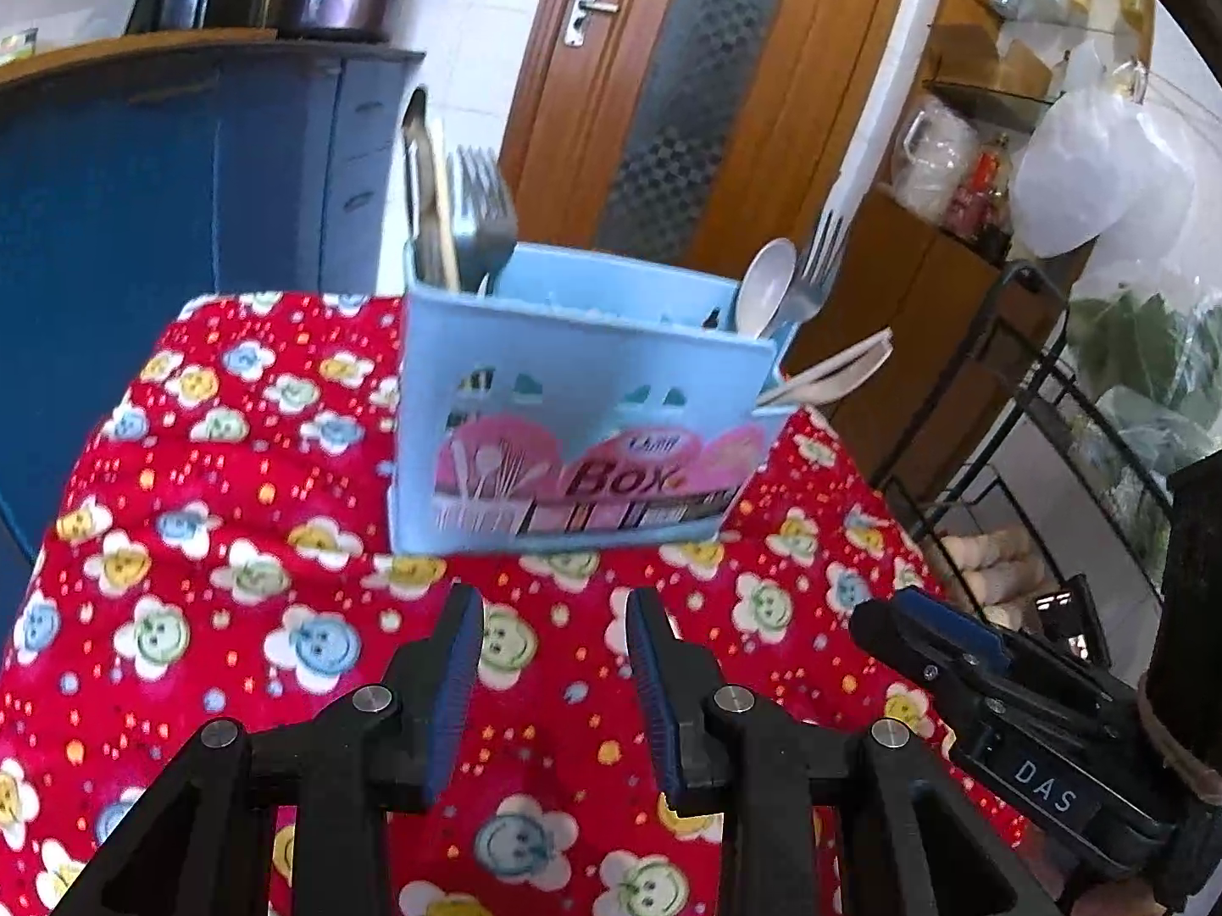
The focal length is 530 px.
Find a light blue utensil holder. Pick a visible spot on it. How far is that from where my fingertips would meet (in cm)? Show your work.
Where the fingertips would meet: at (558, 600), depth ≈ 13.1 cm
Light blue utensil holder: at (571, 408), depth ≈ 19.4 cm
Ahead = object depth − fingertip depth = 19.4 − 13.1 = 6.3 cm
Right of the fingertips ≈ 0.5 cm
Down from the fingertips ≈ -5.5 cm
Total distance = √(ahead² + right² + down²) = √(6.3² + 0.5² + (-5.5)²) = 8.4 cm
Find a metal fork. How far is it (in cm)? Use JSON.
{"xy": [482, 202], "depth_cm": 19.3}
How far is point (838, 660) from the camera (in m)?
0.246
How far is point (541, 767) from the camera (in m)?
0.181
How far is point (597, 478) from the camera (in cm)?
22.4
